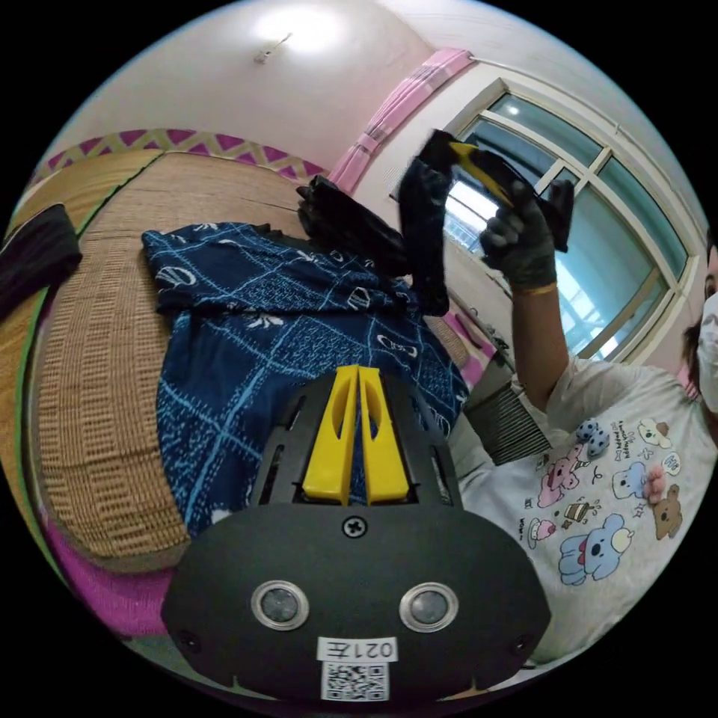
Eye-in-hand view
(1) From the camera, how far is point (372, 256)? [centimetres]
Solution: ~63 cm.
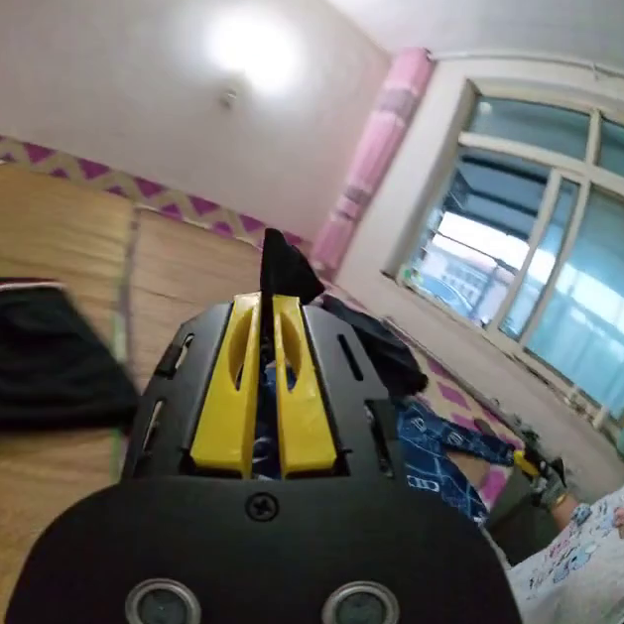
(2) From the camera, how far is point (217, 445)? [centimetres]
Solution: ~6 cm.
